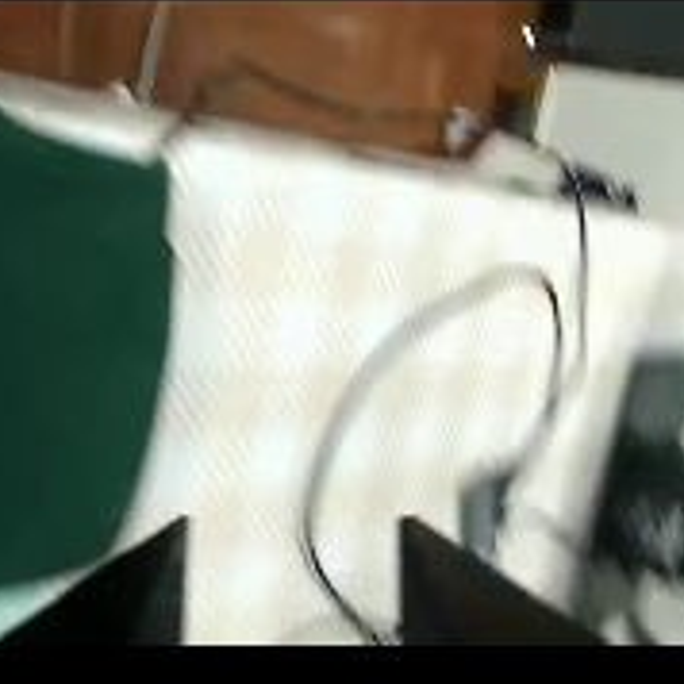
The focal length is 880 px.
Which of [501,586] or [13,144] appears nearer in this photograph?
[501,586]

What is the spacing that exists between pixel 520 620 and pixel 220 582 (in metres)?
0.406

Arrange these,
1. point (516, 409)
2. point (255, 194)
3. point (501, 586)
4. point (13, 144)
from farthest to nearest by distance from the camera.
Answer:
point (516, 409) > point (255, 194) > point (13, 144) > point (501, 586)

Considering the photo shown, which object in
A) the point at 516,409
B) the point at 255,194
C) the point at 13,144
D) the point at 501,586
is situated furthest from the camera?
the point at 516,409

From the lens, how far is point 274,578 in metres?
0.556

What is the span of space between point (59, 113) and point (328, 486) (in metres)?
0.303

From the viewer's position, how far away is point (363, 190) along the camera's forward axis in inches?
21.14

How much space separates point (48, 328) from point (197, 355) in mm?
111

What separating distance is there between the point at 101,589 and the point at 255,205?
0.346 meters

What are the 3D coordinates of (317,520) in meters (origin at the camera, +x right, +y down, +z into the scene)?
(-0.016, 0.118, 0.576)

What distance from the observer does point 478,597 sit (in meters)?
0.149

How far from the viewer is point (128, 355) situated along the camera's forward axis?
1.326 ft

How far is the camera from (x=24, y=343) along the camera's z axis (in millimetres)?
361

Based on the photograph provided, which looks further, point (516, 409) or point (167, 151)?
point (516, 409)

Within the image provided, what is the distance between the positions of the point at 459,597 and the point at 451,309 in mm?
494

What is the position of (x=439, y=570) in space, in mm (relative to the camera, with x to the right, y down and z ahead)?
(18, 42, 162)

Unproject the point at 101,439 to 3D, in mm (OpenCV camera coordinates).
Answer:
(-112, 46, 403)

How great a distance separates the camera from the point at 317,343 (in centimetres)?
53.8

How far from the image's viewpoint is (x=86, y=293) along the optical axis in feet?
1.243

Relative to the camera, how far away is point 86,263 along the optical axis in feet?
1.233

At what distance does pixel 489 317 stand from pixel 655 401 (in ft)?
0.789

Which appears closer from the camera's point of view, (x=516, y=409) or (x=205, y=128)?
(x=205, y=128)

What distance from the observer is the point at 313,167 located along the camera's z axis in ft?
1.644
